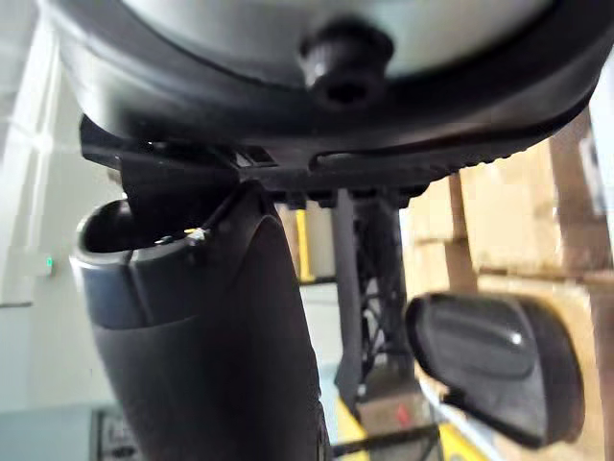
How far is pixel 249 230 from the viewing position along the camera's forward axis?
0.220 feet

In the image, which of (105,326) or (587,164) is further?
(587,164)

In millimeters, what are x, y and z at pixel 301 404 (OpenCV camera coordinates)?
(-3, 47, 80)

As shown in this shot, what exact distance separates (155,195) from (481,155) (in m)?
0.08

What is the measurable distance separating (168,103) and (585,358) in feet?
1.18

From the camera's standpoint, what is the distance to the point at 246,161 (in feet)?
0.24

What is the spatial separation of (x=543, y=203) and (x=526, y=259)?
0.203 ft

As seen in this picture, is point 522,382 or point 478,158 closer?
point 478,158

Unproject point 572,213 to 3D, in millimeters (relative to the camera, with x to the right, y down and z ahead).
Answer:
(234, -20, 262)

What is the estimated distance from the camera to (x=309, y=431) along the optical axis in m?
0.08

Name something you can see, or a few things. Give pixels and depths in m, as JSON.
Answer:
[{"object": "boxes", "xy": [542, 211], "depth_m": 0.284}]

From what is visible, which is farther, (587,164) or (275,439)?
(587,164)

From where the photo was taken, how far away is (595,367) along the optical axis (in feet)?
0.81

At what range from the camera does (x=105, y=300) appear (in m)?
0.05

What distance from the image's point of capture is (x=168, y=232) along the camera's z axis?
6.6cm

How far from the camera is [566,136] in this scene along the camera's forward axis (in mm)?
263

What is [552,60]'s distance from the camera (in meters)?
0.05
